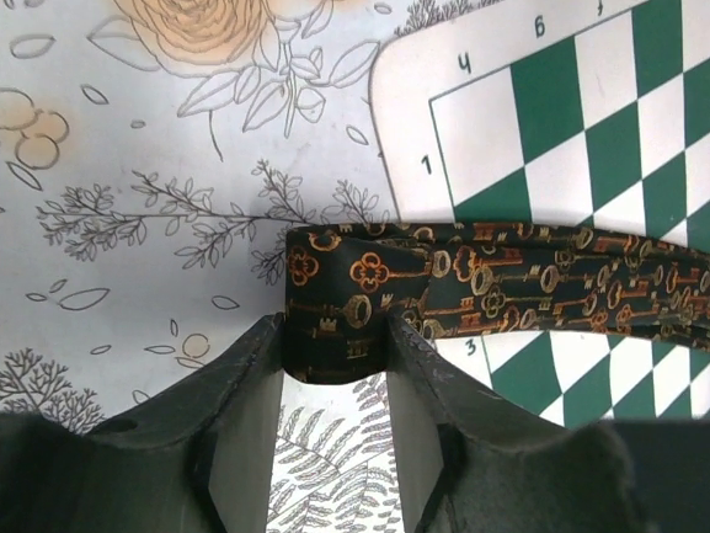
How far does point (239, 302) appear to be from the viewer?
0.15 m

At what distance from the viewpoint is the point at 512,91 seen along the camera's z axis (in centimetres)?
18.7

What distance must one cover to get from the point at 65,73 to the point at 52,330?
6.0cm

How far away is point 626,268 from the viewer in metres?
0.23

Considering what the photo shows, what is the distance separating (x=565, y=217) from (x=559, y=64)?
60 mm

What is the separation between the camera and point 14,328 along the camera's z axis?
0.392ft

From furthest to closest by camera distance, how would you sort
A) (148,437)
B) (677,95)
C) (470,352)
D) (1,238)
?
(677,95) → (470,352) → (1,238) → (148,437)

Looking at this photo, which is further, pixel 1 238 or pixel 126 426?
pixel 1 238

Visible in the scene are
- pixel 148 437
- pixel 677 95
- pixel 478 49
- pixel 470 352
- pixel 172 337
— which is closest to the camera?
pixel 148 437

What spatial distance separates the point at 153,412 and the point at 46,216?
65 mm

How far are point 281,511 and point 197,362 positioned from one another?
2.52 inches

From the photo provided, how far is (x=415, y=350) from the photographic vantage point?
0.373 feet

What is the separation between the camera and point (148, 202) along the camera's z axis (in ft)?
0.42

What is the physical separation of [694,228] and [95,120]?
0.29 meters

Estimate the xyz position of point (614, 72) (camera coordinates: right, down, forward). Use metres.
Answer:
(0.106, -0.079, 0.216)

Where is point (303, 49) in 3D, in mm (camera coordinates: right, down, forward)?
(-14, -59, 143)

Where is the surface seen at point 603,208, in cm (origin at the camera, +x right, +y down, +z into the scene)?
(10.8, -2.5, 23.3)

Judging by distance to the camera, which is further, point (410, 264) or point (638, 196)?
point (638, 196)

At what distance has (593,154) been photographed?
22.1 cm

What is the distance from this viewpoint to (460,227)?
182 millimetres

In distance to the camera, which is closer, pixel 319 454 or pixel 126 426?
pixel 126 426

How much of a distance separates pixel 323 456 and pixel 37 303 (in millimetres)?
102

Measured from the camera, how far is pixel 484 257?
0.589ft
